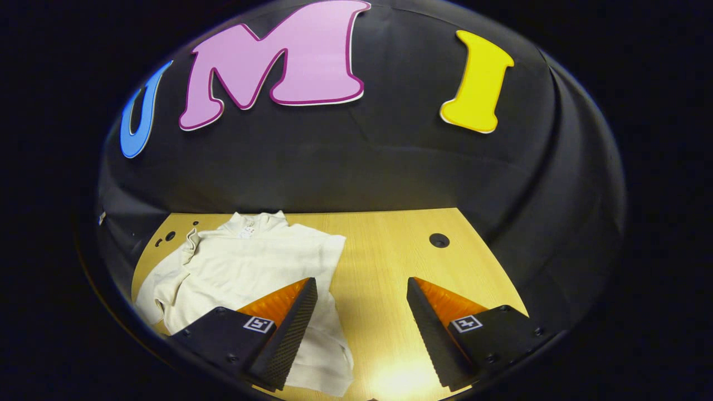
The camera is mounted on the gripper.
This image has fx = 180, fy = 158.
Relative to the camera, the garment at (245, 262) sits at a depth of 31.6 centimeters.
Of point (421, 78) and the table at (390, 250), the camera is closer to point (421, 78).
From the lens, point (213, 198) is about 39.0 centimeters away.
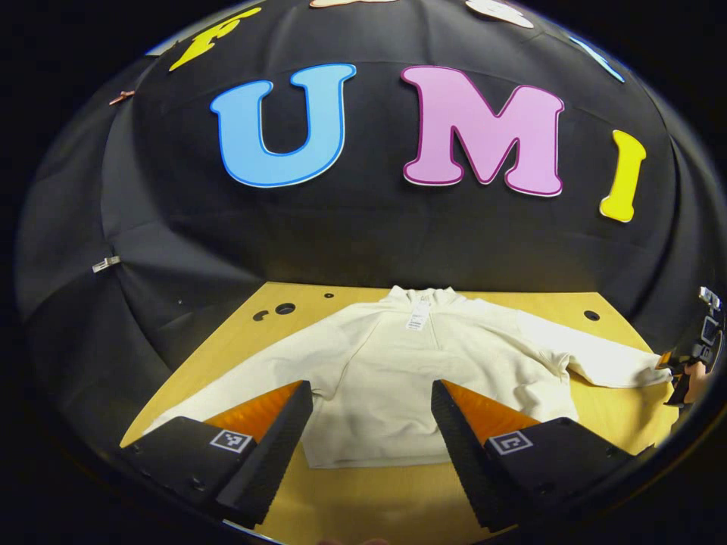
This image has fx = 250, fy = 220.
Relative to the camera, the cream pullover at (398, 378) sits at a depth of 35.6 centimeters.
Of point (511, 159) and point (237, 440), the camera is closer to point (237, 440).
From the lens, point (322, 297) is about 62.2 centimeters away.
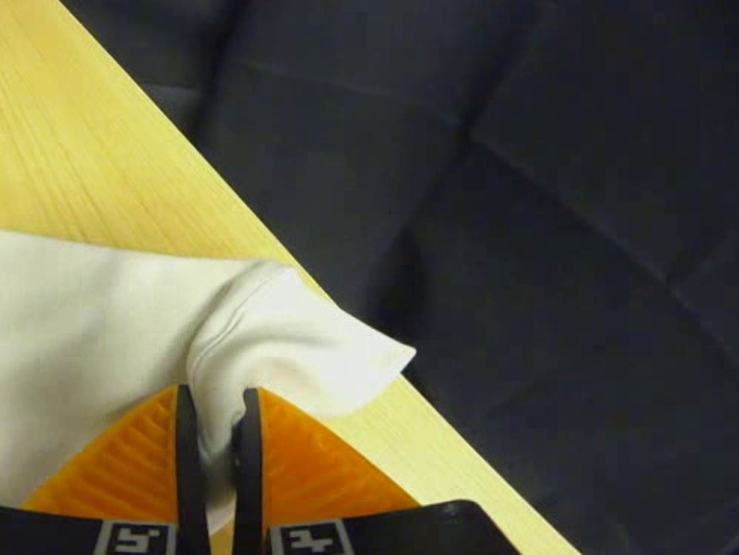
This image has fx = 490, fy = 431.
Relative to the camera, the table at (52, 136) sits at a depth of 20.6 centimeters.
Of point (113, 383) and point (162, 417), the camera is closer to point (162, 417).
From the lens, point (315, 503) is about 9.1 centimeters away.
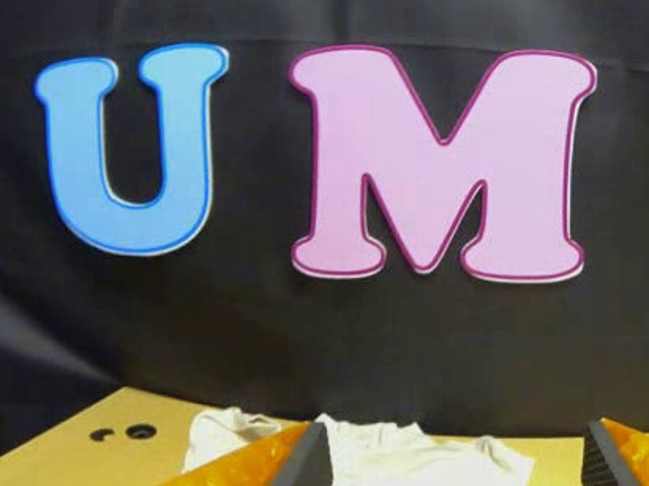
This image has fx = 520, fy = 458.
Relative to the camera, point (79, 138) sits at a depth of 57.7 centimeters.
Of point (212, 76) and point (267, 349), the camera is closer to point (212, 76).
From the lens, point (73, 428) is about 64.9 centimeters away.
